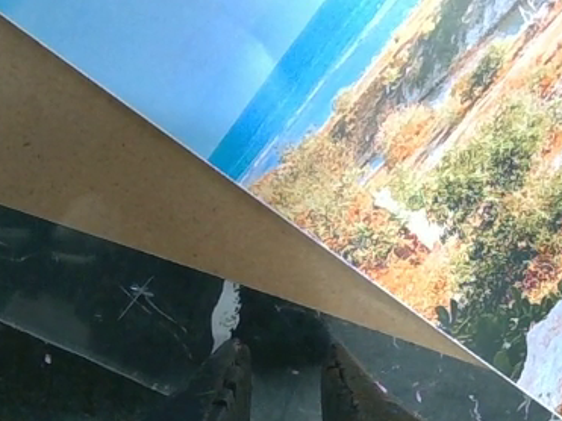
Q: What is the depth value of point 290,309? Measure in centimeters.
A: 14.6 cm
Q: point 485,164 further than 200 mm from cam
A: No
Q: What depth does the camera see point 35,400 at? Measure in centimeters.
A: 14.6 cm
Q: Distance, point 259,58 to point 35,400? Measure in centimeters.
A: 9.0 cm
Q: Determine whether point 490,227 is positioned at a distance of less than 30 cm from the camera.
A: Yes
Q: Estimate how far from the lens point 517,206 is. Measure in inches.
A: 5.6 in
